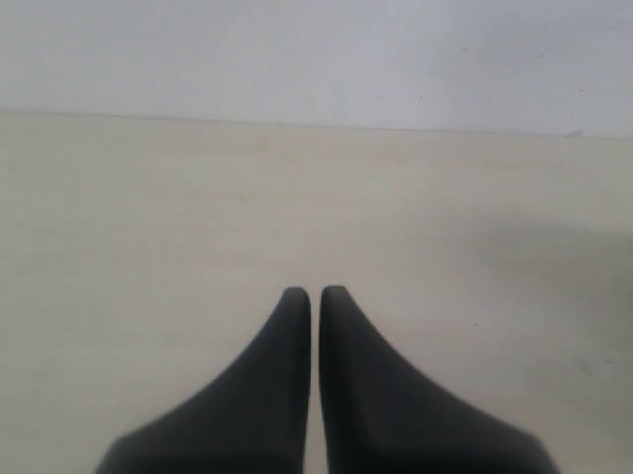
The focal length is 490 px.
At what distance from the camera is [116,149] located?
0.604 metres

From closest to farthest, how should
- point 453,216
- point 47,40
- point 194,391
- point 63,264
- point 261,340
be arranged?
point 261,340
point 194,391
point 63,264
point 453,216
point 47,40

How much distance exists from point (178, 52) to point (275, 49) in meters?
0.127

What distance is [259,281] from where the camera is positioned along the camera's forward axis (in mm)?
405

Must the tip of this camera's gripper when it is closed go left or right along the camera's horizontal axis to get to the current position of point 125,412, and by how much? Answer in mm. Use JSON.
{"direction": "left", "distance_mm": 118}

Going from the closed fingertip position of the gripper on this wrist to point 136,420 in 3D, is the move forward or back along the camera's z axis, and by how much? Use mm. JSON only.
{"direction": "forward", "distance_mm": 178}

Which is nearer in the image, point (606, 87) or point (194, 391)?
point (194, 391)

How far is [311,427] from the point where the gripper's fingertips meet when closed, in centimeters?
20.5

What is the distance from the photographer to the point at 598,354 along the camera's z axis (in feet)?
1.154

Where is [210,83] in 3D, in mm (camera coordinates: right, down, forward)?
(-141, -179, 660)

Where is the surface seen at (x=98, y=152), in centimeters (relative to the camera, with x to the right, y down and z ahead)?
(-26.3, -7.6, 59.5)

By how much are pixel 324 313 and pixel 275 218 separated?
38.4 cm

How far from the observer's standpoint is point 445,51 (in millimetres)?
633

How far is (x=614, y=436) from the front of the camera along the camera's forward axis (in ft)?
0.975

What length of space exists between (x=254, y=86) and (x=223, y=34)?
0.251 ft

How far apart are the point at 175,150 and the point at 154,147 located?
0.029 m

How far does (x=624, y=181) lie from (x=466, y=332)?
13.91 inches

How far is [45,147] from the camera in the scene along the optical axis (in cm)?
60.2

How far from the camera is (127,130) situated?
2.137 feet

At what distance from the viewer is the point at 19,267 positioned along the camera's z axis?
0.413 m

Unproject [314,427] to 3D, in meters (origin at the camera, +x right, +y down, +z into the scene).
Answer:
(0.000, 0.130, 0.300)

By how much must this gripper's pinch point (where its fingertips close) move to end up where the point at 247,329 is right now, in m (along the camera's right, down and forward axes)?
(-0.051, 0.053, 0.241)

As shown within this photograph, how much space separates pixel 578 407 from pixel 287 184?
1.123 feet

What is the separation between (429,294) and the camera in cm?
39.8

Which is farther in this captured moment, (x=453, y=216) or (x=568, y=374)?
(x=453, y=216)

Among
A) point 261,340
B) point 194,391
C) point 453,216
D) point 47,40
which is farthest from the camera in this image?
point 47,40

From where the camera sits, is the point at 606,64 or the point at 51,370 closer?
the point at 51,370
